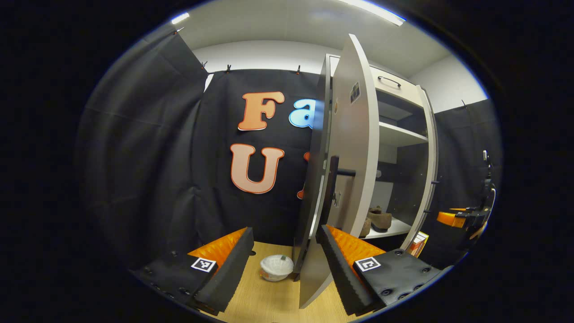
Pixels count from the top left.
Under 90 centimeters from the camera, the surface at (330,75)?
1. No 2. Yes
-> 2
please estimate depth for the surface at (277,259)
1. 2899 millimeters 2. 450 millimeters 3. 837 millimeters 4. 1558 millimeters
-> 2
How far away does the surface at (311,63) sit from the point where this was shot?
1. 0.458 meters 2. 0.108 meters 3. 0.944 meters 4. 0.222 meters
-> 3
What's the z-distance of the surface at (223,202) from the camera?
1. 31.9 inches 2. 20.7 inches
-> 1
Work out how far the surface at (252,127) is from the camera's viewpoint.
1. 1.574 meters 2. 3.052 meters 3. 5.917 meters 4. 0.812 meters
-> 4
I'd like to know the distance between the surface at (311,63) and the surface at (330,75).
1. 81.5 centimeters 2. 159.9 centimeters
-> 1
